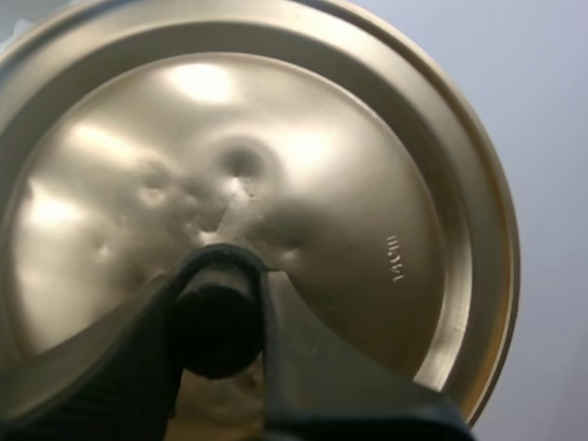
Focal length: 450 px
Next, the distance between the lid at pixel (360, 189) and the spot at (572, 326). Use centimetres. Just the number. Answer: 46.1
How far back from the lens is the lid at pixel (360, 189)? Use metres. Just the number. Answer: 0.141
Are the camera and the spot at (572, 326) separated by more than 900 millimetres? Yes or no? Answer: no
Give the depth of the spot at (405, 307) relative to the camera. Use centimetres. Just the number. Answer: 14.4
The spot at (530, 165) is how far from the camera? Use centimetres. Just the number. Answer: 45.7
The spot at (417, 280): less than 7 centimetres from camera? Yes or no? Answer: no
